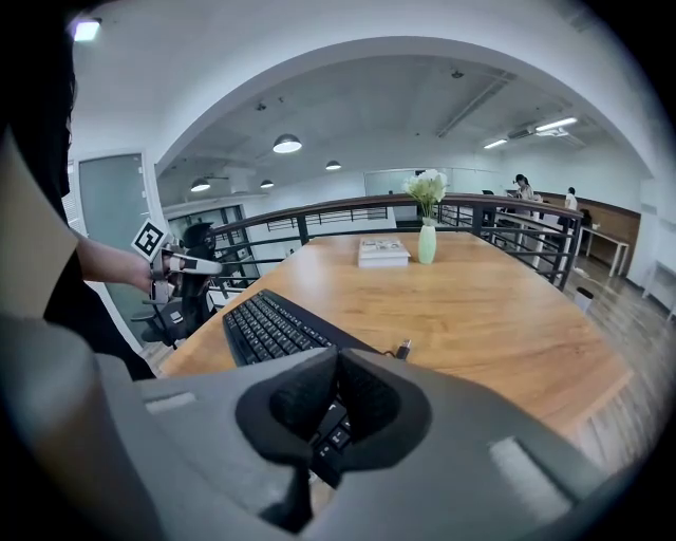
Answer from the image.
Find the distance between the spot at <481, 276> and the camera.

Roughly 0.38 m.

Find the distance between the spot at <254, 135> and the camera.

Roughly 3.18 m.

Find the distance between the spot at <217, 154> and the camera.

Roughly 3.35 m.

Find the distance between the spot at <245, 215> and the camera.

Roughly 6.09 m.

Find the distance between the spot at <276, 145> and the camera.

Roughly 2.27 m.

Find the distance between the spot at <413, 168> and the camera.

Roughly 4.81 m.

